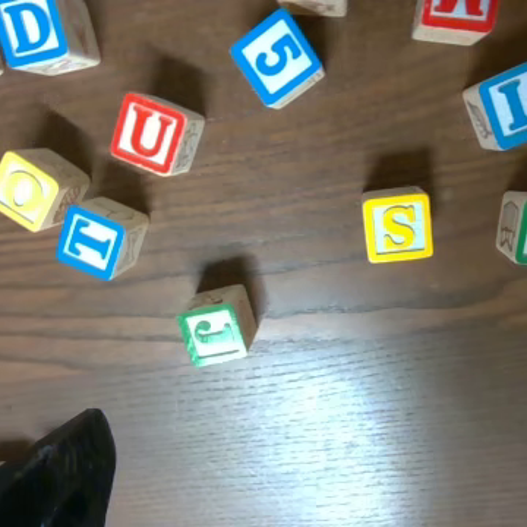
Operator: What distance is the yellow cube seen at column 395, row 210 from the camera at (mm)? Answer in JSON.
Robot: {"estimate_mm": 216}
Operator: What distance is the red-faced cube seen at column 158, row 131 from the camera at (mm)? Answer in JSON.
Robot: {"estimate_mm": 216}
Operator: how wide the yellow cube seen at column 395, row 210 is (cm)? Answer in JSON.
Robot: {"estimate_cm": 3.0}
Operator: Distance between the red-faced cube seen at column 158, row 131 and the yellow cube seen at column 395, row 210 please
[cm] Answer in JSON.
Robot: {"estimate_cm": 11.4}
